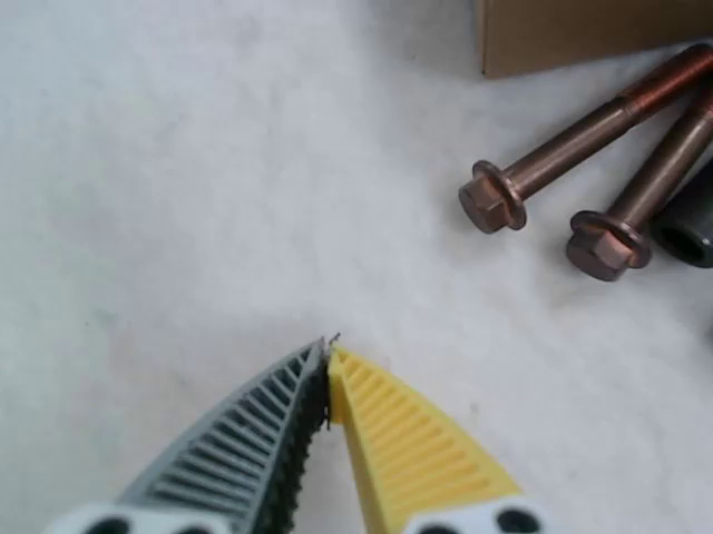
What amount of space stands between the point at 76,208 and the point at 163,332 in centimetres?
5.5

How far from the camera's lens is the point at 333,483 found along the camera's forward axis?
5.48 inches

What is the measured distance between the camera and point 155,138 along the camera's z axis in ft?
0.559

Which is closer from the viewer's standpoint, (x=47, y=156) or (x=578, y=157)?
(x=578, y=157)

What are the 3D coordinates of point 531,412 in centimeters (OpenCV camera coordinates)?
(4.6, 3.8, 13.3)

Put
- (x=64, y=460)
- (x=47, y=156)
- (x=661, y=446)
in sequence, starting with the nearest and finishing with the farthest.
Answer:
1. (x=661, y=446)
2. (x=64, y=460)
3. (x=47, y=156)

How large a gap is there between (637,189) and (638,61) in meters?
0.045

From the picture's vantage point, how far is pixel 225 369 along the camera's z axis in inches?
5.96

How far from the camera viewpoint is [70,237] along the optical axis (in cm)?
17.0

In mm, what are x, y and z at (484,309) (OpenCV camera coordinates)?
(35, 12, 140)

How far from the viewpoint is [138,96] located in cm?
17.5

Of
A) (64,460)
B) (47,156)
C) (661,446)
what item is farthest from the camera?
(47,156)

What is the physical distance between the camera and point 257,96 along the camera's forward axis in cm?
16.6

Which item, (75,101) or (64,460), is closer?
(64,460)

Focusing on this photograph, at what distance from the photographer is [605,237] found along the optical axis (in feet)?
0.394

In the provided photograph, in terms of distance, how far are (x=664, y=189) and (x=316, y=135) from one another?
0.098 m

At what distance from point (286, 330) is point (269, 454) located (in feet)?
0.197

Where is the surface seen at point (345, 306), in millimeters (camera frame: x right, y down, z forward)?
(-3, 11, 148)

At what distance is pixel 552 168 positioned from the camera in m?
0.130

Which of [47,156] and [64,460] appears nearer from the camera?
[64,460]

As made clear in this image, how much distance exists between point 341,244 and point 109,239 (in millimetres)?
79

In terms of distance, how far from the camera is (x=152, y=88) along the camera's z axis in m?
0.174

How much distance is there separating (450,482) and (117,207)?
139 millimetres
